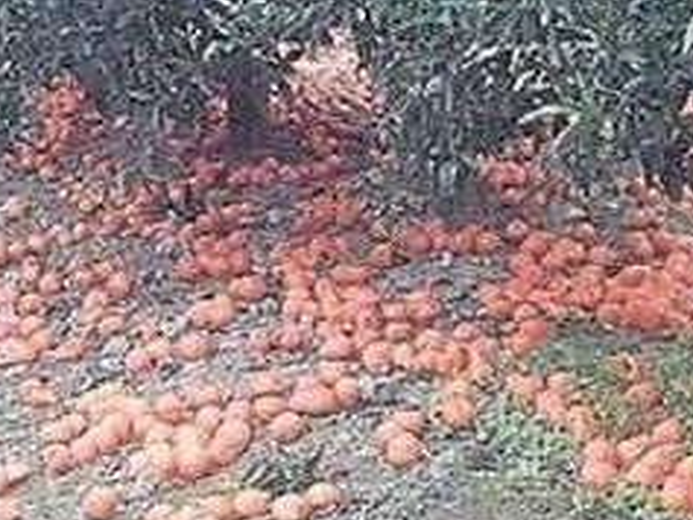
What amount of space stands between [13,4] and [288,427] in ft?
6.23

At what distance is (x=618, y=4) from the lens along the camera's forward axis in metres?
3.54

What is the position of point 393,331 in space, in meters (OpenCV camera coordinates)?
(0.11, 0.17, 4.45)

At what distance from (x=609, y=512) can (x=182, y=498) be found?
3.17 ft

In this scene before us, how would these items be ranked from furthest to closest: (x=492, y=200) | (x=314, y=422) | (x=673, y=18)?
(x=492, y=200)
(x=314, y=422)
(x=673, y=18)

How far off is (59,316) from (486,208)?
125 centimetres

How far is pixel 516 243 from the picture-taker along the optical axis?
493 cm

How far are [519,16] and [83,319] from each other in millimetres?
1731

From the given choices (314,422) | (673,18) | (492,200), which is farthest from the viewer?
(492,200)

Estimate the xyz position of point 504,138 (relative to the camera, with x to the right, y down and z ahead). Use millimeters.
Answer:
(391, -301, 4592)

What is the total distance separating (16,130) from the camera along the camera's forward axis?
5881 mm

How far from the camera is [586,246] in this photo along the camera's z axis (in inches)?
192

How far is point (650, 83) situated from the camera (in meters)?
3.54

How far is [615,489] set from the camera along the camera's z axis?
357 cm

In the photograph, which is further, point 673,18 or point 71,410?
point 71,410

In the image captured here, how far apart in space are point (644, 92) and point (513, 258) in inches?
50.3

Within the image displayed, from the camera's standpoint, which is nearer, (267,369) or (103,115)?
(267,369)

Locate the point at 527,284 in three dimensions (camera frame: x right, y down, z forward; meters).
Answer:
(0.45, 0.06, 4.58)

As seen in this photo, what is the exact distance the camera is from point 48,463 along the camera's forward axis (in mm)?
4315

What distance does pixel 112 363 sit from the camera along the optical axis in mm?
4854

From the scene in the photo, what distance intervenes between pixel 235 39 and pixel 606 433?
67.2 inches

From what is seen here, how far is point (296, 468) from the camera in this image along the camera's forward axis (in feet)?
12.9

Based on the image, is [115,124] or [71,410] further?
[115,124]
